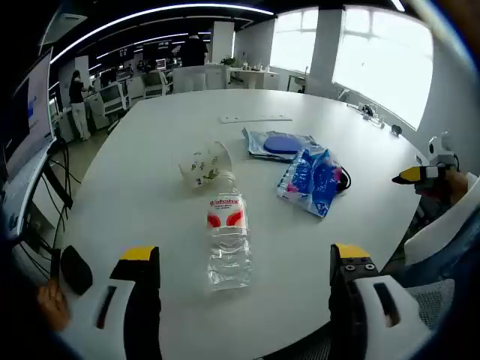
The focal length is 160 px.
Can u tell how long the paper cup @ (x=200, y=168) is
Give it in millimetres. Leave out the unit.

87

